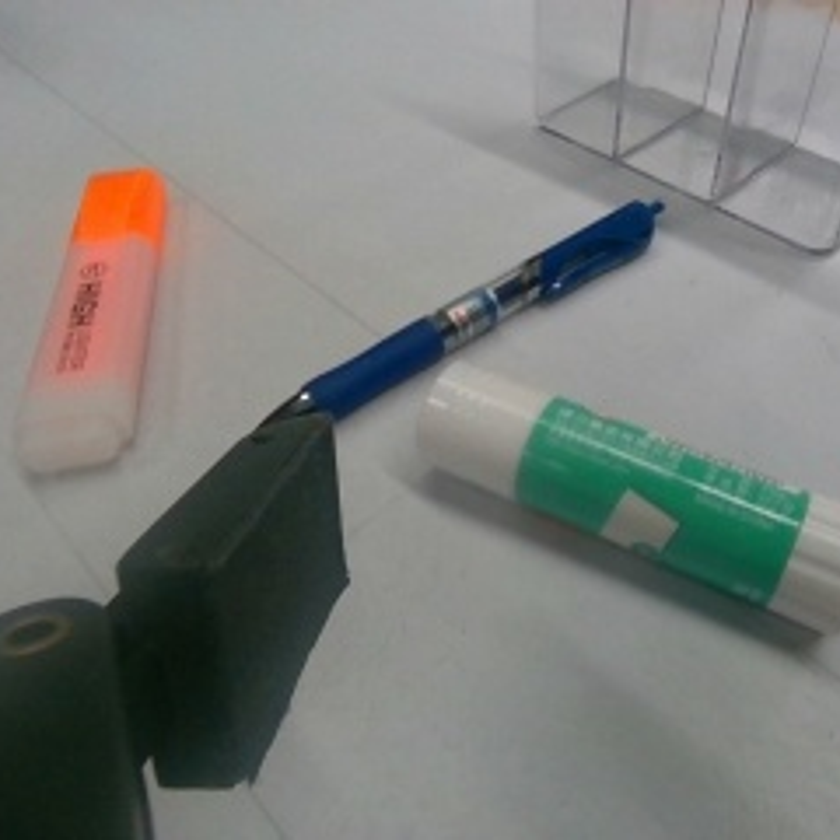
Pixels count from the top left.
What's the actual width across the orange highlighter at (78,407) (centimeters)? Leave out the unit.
2.6
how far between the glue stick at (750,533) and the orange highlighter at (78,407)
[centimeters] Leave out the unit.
15.6
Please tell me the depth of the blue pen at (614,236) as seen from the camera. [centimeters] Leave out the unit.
23.4
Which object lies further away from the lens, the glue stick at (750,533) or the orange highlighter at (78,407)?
orange highlighter
